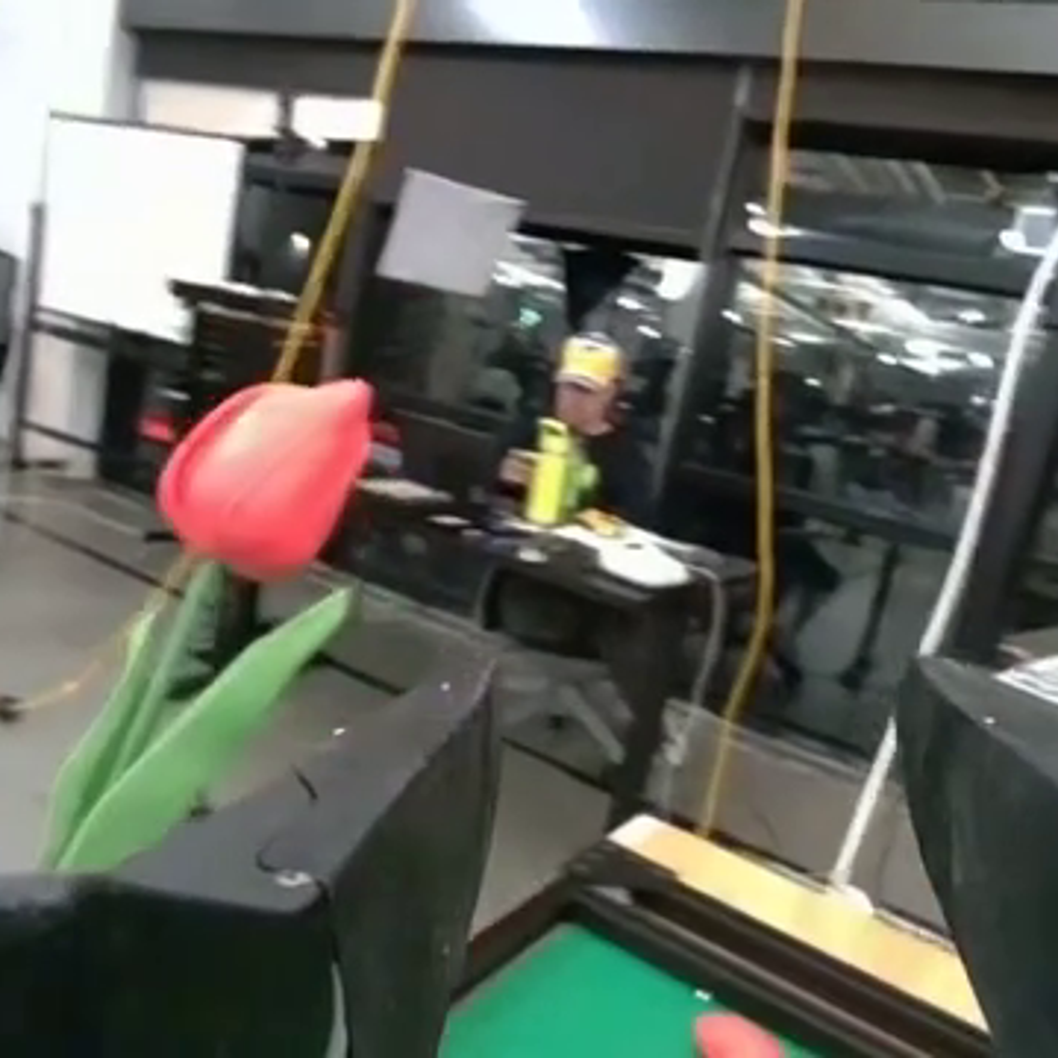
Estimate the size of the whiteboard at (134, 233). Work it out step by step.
Actual span ≈ 75.3 cm
Endpoints: (123, 327), (148, 126)
Apparent span = √((148 − 123)² + (327 − 126)²) = 203 px
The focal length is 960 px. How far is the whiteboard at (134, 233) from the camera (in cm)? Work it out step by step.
Depth = focal length × actual span / apparent span = 960 × 75.3 / 203 = 356.1 cm
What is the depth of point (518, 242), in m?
3.646
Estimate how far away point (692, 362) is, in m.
3.425
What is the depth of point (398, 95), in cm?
366.7
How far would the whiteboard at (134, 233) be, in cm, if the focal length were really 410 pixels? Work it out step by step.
Depth = focal length × actual span / apparent span = 410 × 75.3 / 203 = 152.1 cm
